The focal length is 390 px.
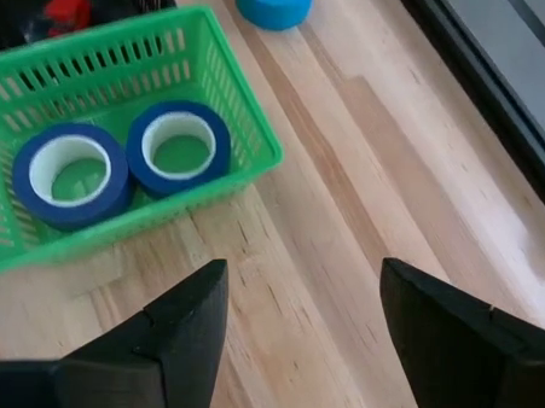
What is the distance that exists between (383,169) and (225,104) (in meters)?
0.117

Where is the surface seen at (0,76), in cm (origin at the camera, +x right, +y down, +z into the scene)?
(-14.5, -6.8, 20.7)

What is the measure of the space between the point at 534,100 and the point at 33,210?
1.603m

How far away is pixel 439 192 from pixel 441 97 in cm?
8.0

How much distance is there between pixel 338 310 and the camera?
23.7 cm

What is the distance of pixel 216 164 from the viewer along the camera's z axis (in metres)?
0.229

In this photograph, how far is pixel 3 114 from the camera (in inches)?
8.92

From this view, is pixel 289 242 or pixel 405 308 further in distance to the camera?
pixel 289 242

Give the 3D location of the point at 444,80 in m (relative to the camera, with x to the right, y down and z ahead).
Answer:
(0.134, -0.097, 0.305)

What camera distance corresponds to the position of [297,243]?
0.248 meters

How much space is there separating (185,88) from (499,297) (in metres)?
0.251

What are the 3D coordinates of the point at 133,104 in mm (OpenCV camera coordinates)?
(-94, -67, 264)

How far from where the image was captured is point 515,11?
1519 mm

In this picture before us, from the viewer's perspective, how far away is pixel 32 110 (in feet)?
0.770

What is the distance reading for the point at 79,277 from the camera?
0.225 m

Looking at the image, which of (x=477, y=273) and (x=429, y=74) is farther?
(x=429, y=74)

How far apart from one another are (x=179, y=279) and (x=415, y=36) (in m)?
0.262

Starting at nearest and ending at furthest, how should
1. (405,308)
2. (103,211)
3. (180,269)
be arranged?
(405,308) < (103,211) < (180,269)

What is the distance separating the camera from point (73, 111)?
0.250m

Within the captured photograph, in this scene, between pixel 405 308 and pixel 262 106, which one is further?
pixel 262 106

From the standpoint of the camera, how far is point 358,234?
0.835ft

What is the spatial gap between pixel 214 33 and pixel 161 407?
0.688 ft

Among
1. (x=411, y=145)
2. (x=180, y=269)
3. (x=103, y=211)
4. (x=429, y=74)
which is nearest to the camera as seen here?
(x=103, y=211)
